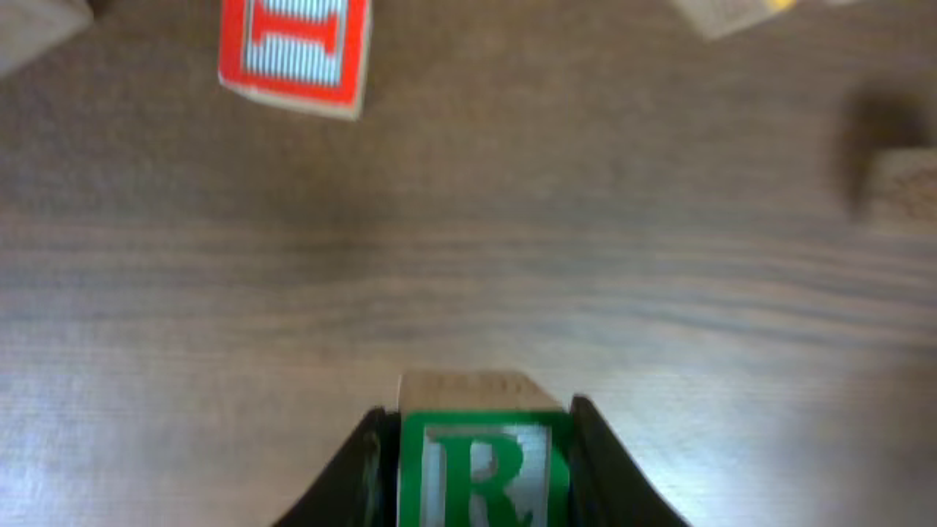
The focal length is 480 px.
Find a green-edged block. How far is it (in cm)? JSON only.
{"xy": [483, 458], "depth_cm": 7.3}
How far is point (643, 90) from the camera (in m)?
0.155
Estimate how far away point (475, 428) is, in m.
0.073
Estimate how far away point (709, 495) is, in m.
0.192
